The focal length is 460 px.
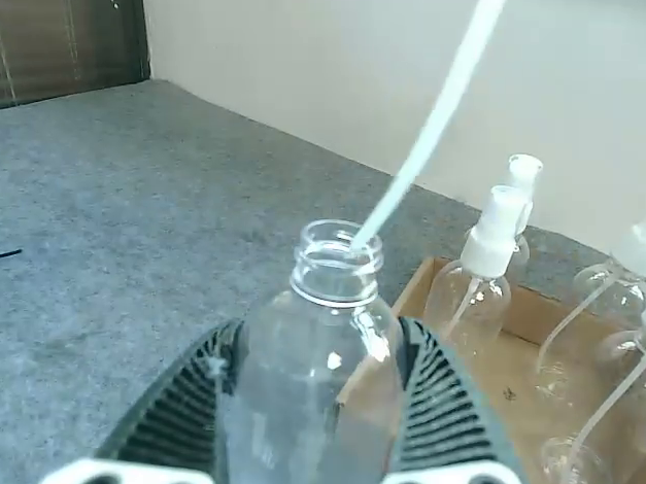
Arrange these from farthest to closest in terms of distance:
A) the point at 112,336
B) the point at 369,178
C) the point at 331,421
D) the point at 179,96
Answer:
the point at 179,96 > the point at 369,178 > the point at 112,336 > the point at 331,421

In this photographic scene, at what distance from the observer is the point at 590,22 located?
373 millimetres

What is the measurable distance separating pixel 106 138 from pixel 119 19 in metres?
0.250

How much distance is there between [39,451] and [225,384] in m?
0.203

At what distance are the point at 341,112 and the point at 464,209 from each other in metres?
0.188

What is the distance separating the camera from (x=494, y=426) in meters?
0.084

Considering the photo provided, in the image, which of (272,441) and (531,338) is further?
(531,338)

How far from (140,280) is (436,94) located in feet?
1.098

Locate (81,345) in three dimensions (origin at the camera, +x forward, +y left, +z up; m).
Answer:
(0.299, 0.152, -0.065)

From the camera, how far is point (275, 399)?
100mm

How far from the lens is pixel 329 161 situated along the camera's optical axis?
554 mm

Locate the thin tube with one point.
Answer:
(429, 127)

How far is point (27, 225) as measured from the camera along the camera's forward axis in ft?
1.309

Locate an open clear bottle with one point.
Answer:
(324, 376)

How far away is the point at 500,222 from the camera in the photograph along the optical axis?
215mm

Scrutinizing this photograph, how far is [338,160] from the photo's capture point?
1.835 feet

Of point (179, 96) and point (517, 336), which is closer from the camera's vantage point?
point (517, 336)

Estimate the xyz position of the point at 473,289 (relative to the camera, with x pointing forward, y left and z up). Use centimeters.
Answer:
(23.6, -7.7, -2.5)

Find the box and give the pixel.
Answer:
(426,276)

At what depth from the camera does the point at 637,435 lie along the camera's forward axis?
21.1 cm
